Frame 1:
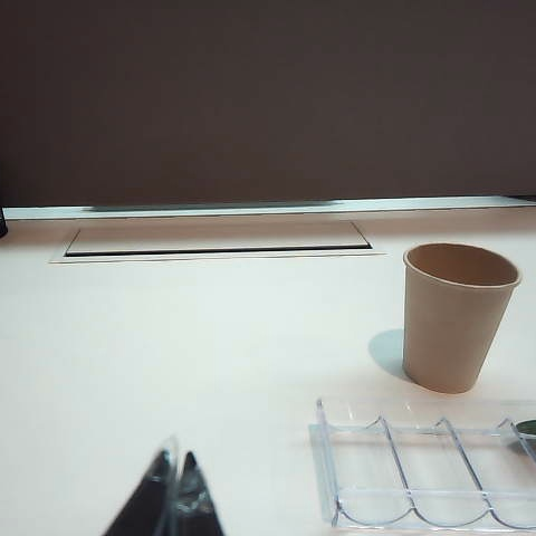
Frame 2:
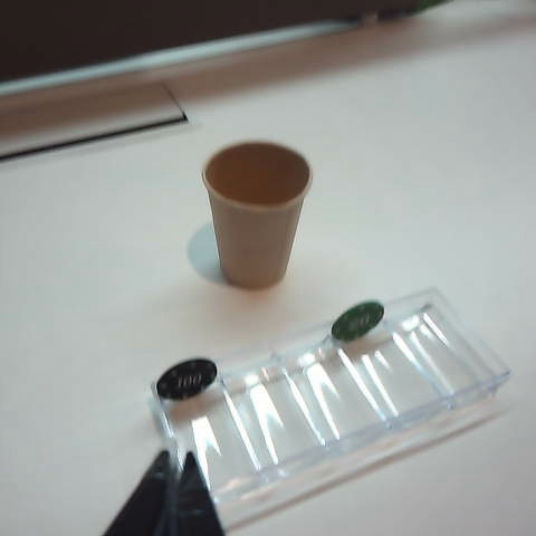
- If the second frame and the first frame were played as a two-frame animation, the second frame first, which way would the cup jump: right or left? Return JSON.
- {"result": "right"}
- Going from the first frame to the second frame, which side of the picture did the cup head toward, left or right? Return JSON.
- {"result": "left"}
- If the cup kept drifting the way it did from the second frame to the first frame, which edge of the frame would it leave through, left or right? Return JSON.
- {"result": "right"}
